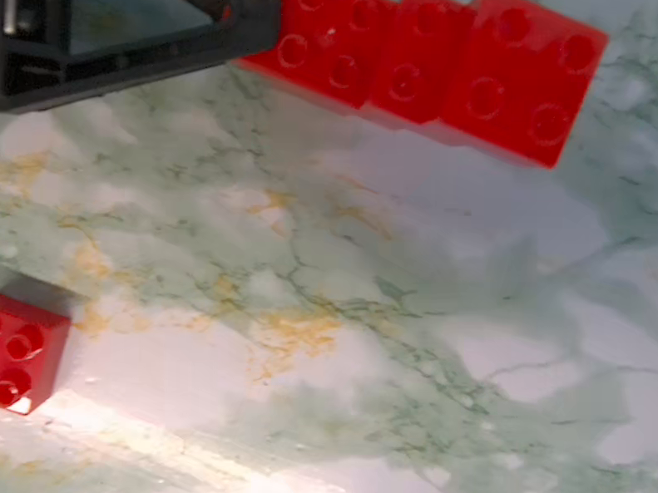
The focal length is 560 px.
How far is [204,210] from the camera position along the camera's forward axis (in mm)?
211

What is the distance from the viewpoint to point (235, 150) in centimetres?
21.1

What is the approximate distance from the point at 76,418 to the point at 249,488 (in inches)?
2.86

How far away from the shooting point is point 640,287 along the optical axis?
23.3 centimetres

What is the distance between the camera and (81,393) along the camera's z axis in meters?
0.206

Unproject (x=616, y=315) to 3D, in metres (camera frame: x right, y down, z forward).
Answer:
(0.111, 0.026, 0.232)

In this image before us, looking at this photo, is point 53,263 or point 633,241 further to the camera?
point 633,241

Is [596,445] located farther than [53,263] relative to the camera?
Yes

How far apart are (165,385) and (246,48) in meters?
0.121

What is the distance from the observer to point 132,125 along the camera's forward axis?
0.206 m

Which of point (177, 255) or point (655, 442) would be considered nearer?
point (177, 255)

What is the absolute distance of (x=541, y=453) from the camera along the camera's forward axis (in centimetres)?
23.1

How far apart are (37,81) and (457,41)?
117mm

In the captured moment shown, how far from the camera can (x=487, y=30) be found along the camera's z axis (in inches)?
6.53

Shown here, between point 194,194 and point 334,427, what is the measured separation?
101mm

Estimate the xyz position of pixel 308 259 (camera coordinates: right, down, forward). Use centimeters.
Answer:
(-0.9, 0.5, 21.6)

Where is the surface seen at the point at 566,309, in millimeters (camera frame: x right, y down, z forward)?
(91, 24, 230)

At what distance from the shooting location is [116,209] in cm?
20.6

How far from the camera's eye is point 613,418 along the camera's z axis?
0.234 metres

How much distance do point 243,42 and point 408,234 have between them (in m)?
0.094

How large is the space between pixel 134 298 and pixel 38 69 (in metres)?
0.094
